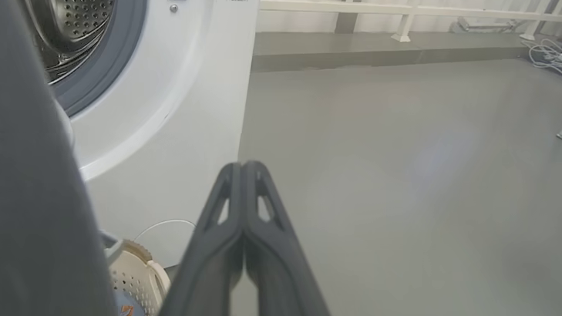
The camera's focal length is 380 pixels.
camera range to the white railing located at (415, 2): 142.6 centimetres
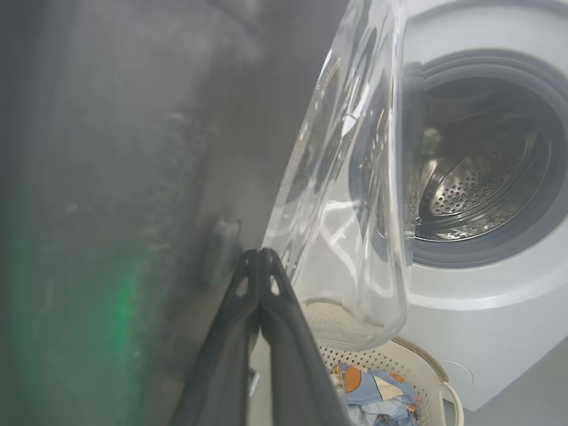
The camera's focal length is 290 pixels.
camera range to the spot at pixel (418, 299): 54.7 centimetres
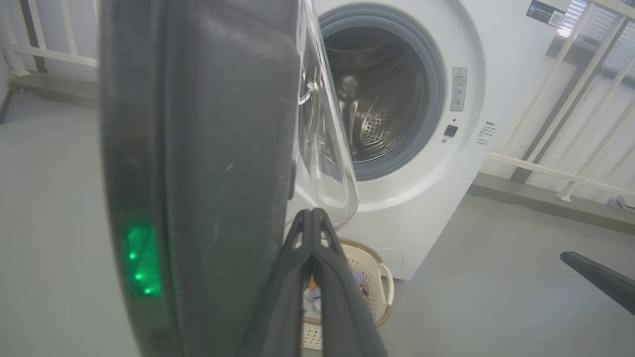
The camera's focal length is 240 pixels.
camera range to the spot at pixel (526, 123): 112.2 centimetres
